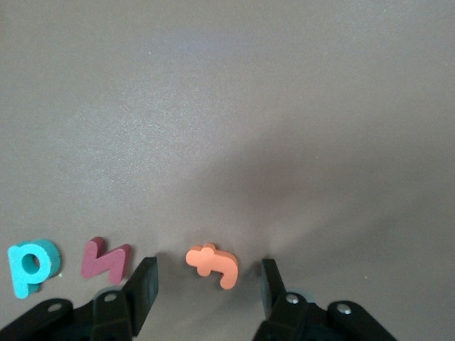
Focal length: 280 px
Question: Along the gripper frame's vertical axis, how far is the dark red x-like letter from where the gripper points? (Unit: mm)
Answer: up 11 millimetres

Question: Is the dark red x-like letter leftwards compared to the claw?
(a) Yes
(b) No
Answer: a

